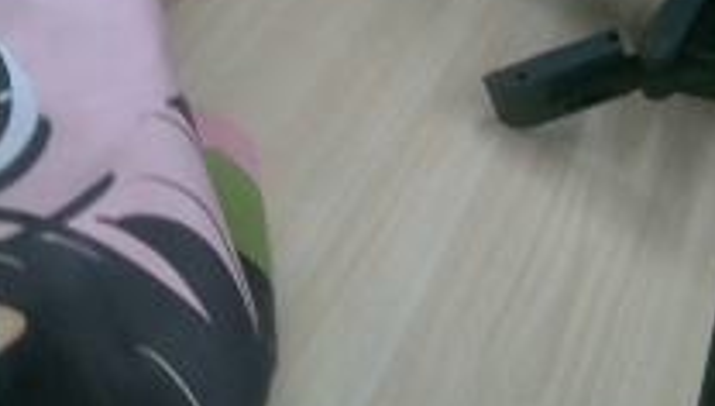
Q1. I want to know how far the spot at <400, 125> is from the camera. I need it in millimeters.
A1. 235 millimetres.

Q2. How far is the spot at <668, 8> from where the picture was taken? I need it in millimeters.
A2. 226 millimetres.

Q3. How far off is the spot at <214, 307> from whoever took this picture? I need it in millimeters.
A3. 112 millimetres.

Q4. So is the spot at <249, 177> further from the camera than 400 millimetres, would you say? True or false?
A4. False.

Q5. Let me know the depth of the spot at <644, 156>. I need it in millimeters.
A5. 272 millimetres.

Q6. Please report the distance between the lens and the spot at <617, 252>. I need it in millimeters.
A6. 239 millimetres.

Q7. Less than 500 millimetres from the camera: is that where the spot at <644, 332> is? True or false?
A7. True.

